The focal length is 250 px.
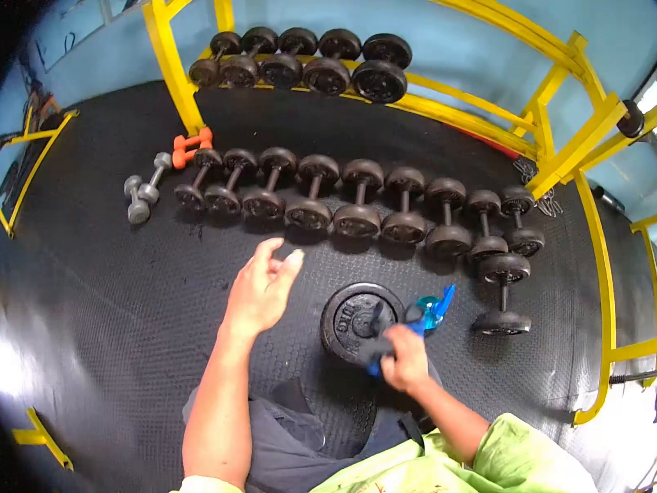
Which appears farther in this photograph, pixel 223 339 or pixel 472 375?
pixel 472 375

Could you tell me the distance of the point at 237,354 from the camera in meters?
0.26

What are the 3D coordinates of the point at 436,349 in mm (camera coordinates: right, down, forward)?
(331, 322, 689)

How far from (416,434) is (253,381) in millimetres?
469

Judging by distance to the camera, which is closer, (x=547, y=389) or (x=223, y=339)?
(x=223, y=339)

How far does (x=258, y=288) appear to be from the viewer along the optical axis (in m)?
0.29

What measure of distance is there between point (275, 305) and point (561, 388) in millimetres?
1209

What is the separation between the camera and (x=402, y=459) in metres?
0.32

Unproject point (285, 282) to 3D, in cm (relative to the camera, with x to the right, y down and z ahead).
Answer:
(-5.1, 4.1, 29.3)

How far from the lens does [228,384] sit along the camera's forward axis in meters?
0.24

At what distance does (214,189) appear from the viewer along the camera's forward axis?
0.76m

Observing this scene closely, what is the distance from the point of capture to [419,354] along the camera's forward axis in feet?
1.36

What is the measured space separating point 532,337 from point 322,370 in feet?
2.63

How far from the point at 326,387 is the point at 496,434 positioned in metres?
0.49

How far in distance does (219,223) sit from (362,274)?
530 millimetres

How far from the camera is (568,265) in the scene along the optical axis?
31.93 inches

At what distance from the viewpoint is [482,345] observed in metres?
0.68

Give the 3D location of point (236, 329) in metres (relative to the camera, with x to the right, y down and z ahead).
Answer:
(-0.107, 0.094, 0.267)

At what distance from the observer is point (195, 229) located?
832mm

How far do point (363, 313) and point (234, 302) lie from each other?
0.967 feet
